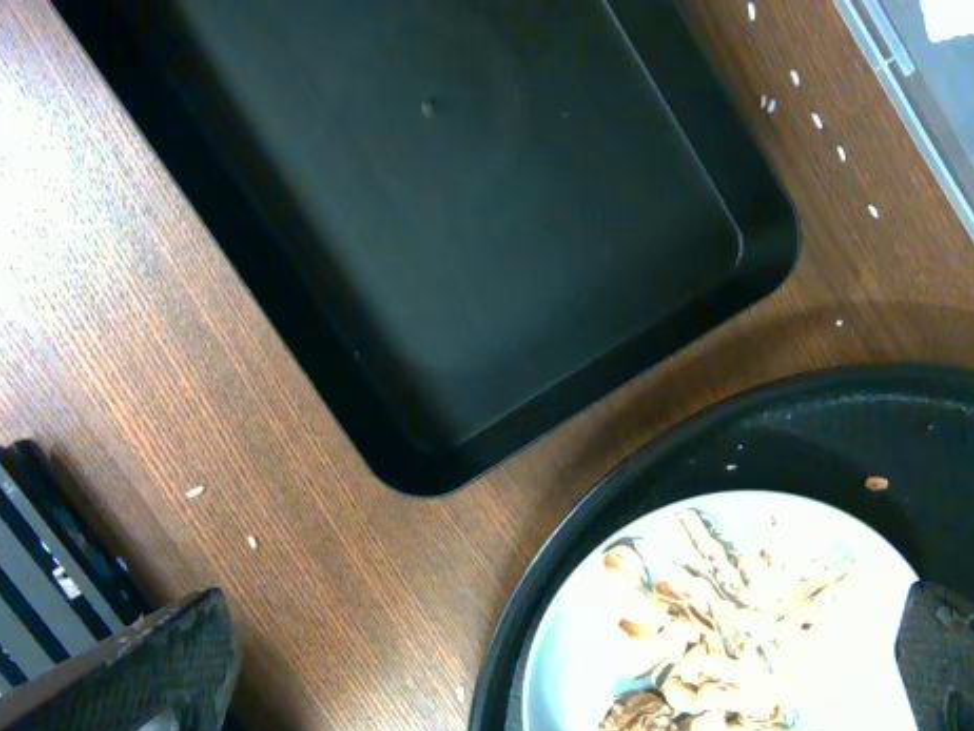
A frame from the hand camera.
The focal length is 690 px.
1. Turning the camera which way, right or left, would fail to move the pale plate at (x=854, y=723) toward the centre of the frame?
left
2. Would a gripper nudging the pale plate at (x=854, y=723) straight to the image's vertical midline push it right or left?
left
